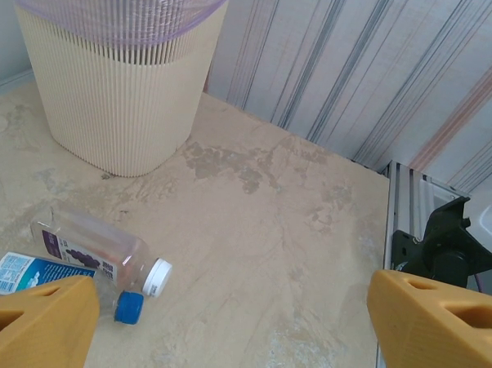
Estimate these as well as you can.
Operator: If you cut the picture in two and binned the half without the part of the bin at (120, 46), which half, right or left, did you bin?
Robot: right
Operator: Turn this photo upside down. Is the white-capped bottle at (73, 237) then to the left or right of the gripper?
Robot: right
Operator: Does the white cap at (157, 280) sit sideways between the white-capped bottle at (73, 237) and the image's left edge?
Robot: no
